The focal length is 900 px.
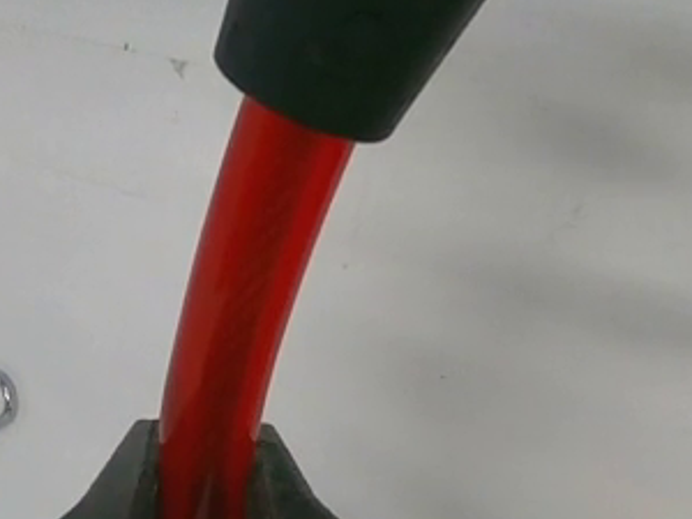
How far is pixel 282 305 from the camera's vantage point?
0.328 ft

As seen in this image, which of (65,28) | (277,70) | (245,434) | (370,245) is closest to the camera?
(277,70)

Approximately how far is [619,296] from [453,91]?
69 mm

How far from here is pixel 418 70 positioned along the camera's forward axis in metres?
0.082

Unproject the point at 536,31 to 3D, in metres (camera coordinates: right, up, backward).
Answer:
(0.047, 0.057, -0.237)

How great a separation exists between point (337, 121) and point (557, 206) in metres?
0.166

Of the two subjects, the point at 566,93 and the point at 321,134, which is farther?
the point at 566,93

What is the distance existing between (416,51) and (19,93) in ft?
0.925

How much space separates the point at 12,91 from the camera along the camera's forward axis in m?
0.328

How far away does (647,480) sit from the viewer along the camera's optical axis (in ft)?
0.773

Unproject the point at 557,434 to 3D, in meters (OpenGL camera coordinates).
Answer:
(0.055, -0.047, -0.245)

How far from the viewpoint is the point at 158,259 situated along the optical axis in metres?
0.303

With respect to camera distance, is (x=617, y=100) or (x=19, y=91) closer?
(x=617, y=100)

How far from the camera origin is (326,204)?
94 mm

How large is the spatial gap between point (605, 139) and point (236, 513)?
153 mm

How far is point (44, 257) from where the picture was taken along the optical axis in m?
0.330

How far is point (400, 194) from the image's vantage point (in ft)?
0.850
